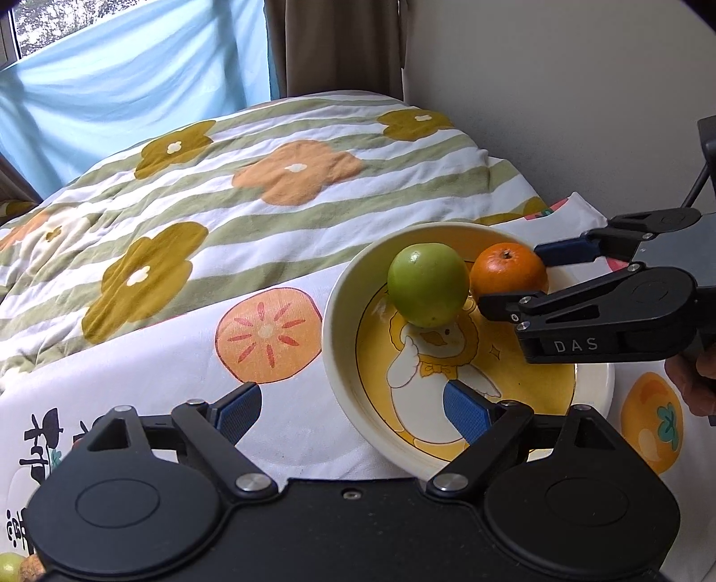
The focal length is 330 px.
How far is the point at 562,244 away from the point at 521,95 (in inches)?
31.49

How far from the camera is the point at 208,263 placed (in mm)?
506

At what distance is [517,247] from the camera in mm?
210

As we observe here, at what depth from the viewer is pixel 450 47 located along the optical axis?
80.0 centimetres

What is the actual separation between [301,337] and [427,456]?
11.7 centimetres

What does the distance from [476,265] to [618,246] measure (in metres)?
0.102

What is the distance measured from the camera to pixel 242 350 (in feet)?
0.744

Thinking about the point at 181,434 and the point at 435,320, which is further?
the point at 435,320

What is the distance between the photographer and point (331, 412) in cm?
19.9

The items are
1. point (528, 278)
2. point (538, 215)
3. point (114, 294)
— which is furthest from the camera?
point (114, 294)

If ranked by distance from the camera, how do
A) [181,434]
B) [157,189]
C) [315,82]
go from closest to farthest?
[181,434] < [157,189] < [315,82]

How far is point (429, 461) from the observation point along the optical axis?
0.161 meters

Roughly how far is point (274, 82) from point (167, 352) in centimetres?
130.3

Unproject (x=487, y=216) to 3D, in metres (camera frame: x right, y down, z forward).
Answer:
(0.257, -0.181, 0.577)

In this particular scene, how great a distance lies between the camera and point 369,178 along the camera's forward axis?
66.6 cm

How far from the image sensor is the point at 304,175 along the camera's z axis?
67.5cm

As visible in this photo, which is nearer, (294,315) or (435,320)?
(435,320)

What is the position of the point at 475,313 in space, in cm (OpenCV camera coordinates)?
(9.0, 0.1, 23.2)

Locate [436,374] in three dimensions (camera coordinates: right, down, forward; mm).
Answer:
(54, 40, 206)

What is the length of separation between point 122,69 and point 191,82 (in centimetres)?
31.4

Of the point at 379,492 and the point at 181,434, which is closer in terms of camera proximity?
the point at 379,492

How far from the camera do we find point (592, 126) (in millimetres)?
533

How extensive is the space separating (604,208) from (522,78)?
40.8cm
